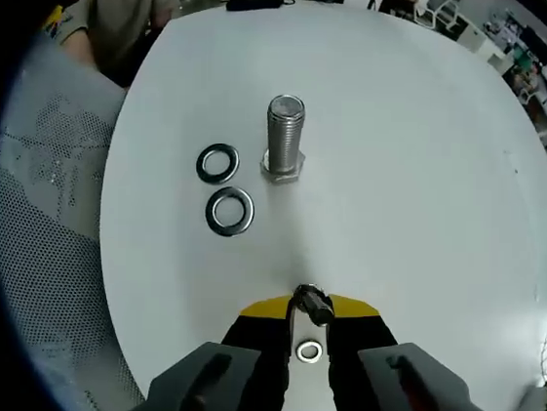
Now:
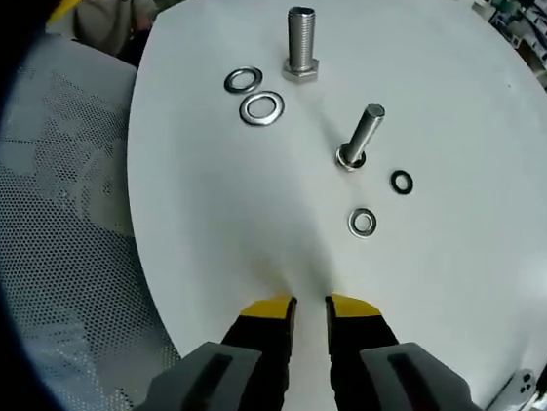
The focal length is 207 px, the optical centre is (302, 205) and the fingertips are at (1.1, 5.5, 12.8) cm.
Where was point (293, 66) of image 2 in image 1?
[272, 166]
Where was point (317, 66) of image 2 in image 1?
[301, 164]
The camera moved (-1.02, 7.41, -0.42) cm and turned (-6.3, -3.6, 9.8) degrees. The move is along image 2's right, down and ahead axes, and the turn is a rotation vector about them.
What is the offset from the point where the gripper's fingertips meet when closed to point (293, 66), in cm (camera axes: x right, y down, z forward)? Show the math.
Same point in image 1: (272, 166)
Lens distortion: too large to triangulate
Estimated depth ≈ 14.1 cm
Right of the camera ≈ -0.7 cm
Down from the camera ≈ -11.3 cm
Offset = (right, down, depth) - fingertips = (-0.7, -11.3, 14.1) - (1.1, 5.5, 12.8) = (-1.8, -16.8, 1.3) cm
Is that point where the fingertips would close? no
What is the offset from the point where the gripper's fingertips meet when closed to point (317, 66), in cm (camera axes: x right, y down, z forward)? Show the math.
Same point in image 1: (301, 164)
Lens distortion: too large to triangulate
Estimated depth ≈ 14.6 cm
Right of the camera ≈ 1.3 cm
Down from the camera ≈ -11.7 cm
Offset = (right, down, depth) - fingertips = (1.3, -11.7, 14.6) - (1.1, 5.5, 12.8) = (0.2, -17.2, 1.8) cm
Is that point where the fingertips would close? no
